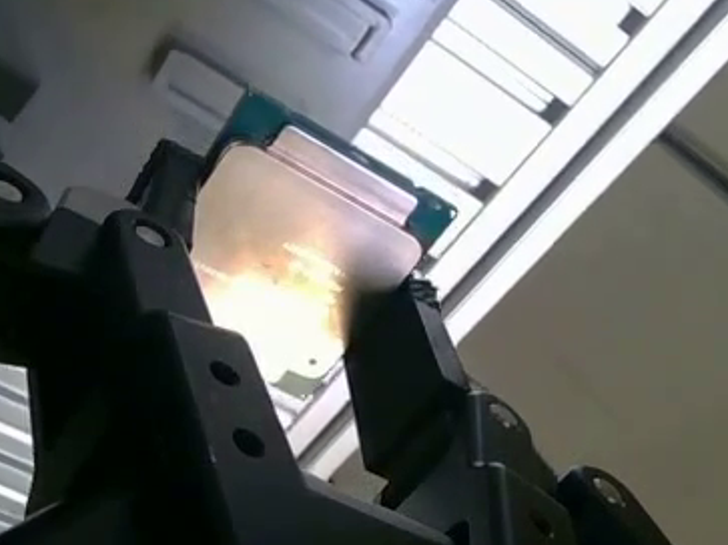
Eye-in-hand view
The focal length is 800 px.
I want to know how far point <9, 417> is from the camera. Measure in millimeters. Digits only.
357
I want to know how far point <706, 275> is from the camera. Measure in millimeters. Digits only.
1375
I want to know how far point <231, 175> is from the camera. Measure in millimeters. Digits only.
131
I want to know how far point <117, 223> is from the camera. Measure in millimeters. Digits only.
107
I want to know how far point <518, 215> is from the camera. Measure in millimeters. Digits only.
337
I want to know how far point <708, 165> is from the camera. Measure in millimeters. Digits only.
584
